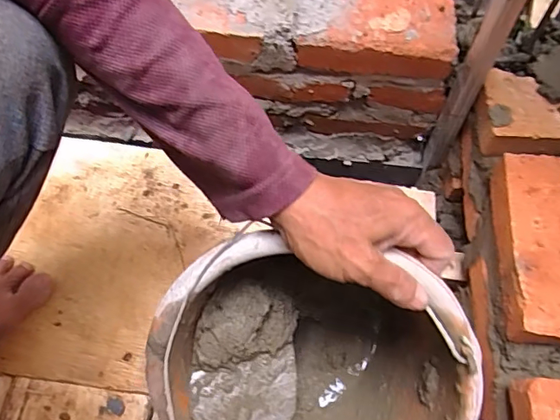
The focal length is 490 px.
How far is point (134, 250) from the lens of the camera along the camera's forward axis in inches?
23.36

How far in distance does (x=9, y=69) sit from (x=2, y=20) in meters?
0.026

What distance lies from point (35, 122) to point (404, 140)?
0.539 m

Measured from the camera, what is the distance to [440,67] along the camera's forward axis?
0.580 metres

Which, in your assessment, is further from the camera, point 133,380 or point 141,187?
point 141,187

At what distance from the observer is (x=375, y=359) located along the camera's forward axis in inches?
19.88

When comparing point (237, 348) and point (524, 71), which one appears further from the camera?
point (524, 71)

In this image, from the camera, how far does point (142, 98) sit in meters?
0.294

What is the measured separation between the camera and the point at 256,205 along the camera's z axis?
12.12 inches

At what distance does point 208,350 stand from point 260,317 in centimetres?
5.0

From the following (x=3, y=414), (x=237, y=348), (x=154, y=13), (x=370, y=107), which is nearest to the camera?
(x=154, y=13)

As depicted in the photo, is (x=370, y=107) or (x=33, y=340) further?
(x=370, y=107)

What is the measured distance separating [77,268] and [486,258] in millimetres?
468

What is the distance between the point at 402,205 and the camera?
312mm

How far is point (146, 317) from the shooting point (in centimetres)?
56.3

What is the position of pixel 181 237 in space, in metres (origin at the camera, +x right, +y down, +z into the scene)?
(-0.120, 0.034, 0.603)

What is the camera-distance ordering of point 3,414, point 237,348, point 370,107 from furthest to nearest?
point 370,107
point 3,414
point 237,348

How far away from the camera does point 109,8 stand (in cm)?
26.8

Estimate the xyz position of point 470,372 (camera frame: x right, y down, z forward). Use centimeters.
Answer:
(13.7, 11.7, 34.5)

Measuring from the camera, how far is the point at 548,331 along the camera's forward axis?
0.426m

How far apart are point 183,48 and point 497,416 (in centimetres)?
43.0

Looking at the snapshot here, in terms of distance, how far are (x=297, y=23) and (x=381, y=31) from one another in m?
0.100

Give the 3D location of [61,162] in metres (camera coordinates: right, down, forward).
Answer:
(-0.282, -0.062, 0.643)
